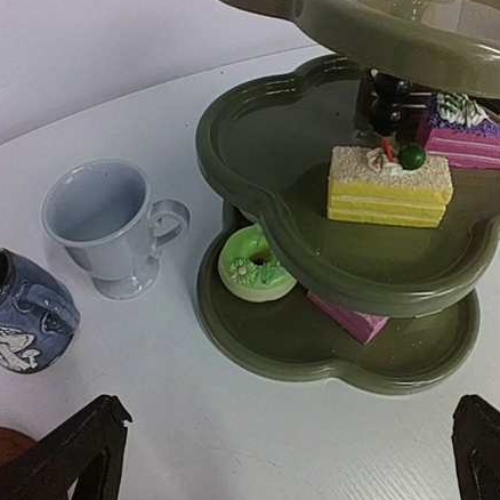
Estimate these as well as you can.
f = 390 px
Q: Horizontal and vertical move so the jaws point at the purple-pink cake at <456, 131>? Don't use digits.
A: One hundred six millimetres to the right, forty-three millimetres up
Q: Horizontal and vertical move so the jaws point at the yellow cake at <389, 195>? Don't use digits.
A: Fifty-one millimetres to the right, sixteen millimetres up
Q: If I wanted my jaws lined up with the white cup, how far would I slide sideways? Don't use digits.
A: One hundred sixty-three millimetres to the left
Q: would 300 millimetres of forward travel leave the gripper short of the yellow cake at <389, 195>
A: No
